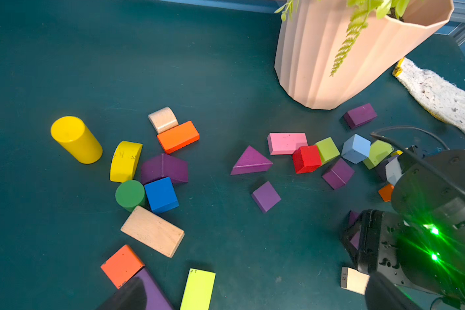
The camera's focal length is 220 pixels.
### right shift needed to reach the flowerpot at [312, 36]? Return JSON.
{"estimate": true}

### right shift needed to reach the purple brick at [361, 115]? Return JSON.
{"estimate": true}

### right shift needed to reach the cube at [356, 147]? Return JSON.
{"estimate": true}

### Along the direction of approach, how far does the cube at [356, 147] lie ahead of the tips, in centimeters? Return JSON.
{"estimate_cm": 25.1}

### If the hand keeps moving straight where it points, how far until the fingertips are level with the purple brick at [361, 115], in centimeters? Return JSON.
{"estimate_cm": 31.9}

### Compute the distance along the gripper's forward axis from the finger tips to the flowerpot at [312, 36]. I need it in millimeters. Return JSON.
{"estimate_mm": 244}

